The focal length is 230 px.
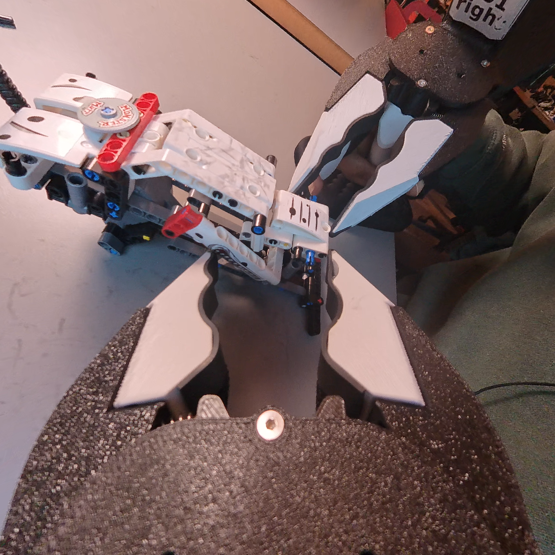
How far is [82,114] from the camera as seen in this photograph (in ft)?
0.311

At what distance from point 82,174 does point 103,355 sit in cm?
8.1

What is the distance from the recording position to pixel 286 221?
13.1 cm

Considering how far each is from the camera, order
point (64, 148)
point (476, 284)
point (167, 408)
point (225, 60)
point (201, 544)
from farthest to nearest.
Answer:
point (225, 60), point (476, 284), point (64, 148), point (167, 408), point (201, 544)

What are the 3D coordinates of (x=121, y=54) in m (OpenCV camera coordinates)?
(-0.155, -0.220, 0.231)

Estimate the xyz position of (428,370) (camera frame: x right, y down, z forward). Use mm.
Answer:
(44, 27, 69)

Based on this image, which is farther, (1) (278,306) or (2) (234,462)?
(1) (278,306)

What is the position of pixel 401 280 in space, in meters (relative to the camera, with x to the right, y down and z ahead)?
(0.166, 0.005, 0.313)

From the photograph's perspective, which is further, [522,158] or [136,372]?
[522,158]

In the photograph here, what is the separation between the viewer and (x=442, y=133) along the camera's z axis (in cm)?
15.2

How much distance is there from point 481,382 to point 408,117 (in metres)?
0.198

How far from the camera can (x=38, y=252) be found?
138mm

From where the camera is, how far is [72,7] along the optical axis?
0.227m

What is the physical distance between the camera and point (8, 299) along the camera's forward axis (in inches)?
4.89

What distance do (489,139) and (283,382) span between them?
1.037 feet

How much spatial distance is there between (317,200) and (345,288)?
18.4cm

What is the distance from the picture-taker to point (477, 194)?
0.940 feet

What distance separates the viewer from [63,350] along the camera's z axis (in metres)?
0.126

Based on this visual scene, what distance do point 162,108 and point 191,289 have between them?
22.4cm

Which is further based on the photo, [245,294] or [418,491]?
[245,294]

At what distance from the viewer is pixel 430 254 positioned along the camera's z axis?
17.56 inches

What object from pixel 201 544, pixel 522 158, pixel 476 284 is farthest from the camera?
pixel 522 158

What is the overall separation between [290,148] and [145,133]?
0.228 metres
